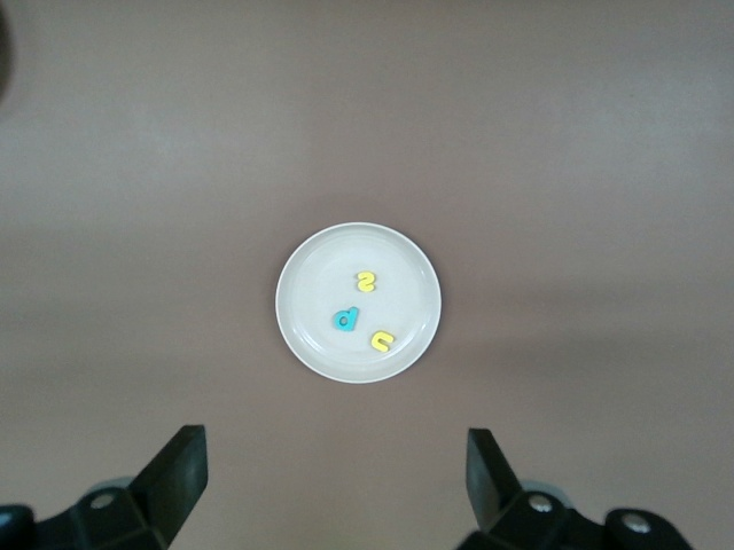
<question>What is the lateral distance, with direction, from the gripper tips to the beige plate at [311, 288]?</question>
<answer>57 mm to the left</answer>
<question>The beige plate at [311, 288] — how far ahead of the fingertips along the approach axis?</question>
<answer>383 mm</answer>
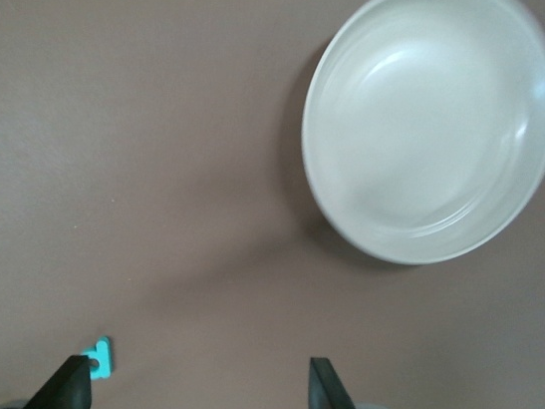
<question>What is the lateral distance, with direction, from the gripper tips to the beige plate at [424, 120]?</question>
<answer>161 mm to the right</answer>
<question>The beige plate at [424, 120] — how far ahead of the fingertips along the approach axis?</question>
<answer>142 mm</answer>
